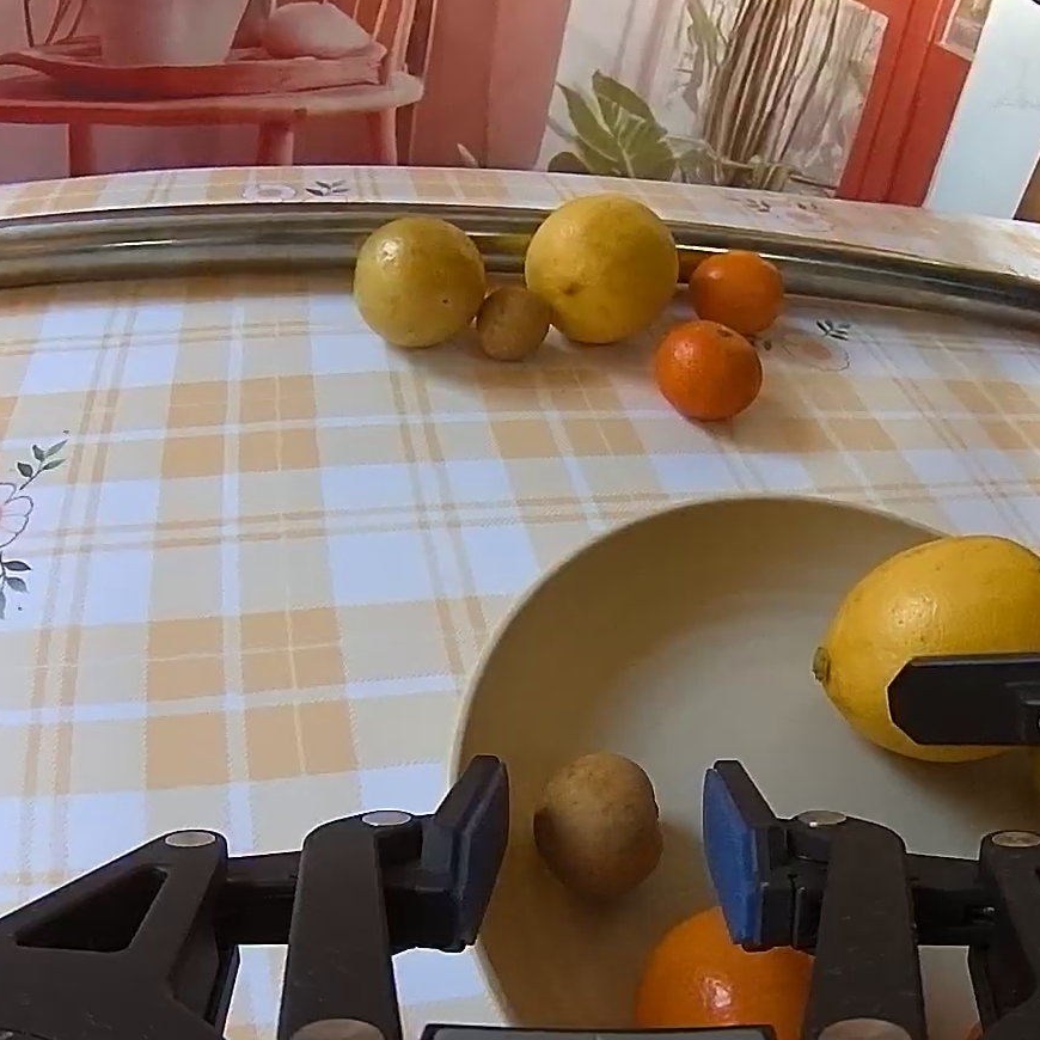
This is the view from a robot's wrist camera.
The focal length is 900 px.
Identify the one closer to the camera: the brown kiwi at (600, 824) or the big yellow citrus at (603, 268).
the brown kiwi
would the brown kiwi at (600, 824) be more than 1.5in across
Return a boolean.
False
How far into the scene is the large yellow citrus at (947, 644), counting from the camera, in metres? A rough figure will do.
0.18m from the camera.
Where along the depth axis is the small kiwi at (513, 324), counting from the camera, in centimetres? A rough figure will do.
The depth is 30cm.
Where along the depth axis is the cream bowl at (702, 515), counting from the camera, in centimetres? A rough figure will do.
Close to 23cm.
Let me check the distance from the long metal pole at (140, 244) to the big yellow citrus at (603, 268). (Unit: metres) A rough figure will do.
0.18m
